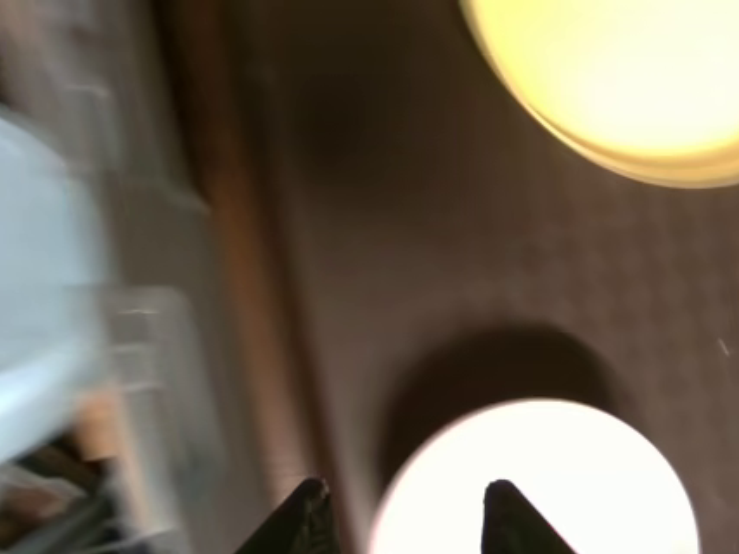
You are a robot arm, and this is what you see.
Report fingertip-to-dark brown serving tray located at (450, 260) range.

Around 16.1 centimeters to the dark brown serving tray.

